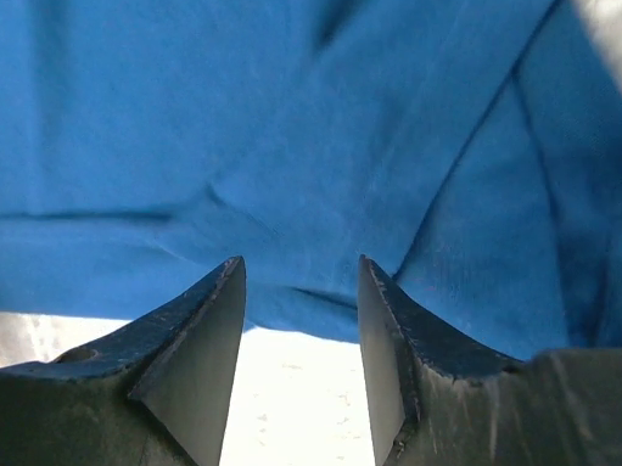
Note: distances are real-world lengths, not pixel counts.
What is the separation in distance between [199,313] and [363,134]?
0.122 m

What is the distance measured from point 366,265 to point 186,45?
154 mm

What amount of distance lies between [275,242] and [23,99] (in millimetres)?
198

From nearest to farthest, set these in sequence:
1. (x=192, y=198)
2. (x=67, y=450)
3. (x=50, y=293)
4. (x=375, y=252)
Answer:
(x=67, y=450) < (x=375, y=252) < (x=192, y=198) < (x=50, y=293)

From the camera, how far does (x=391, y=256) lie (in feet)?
0.684

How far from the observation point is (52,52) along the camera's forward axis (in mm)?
266

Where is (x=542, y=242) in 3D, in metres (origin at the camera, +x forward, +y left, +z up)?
(0.178, -0.087, -0.004)

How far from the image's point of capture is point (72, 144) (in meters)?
0.293

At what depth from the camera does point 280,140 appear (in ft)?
0.723

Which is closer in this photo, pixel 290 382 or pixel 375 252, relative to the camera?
pixel 375 252

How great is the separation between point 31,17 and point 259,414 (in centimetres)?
26.8

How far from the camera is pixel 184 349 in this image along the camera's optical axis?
0.086 m

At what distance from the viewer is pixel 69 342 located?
40.0 cm

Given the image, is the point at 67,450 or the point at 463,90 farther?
the point at 463,90

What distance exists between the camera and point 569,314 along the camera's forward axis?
0.182m

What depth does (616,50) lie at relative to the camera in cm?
14.6

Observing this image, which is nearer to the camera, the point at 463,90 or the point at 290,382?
the point at 463,90

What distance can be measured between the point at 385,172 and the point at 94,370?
15.1 cm

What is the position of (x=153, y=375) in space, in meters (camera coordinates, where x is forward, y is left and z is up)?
(0.071, 0.023, -0.021)

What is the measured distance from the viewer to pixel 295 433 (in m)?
0.298

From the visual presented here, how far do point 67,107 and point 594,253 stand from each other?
28.3cm

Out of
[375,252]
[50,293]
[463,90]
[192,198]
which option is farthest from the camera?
[50,293]

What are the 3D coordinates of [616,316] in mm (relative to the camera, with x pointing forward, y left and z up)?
(173, -111, -31)
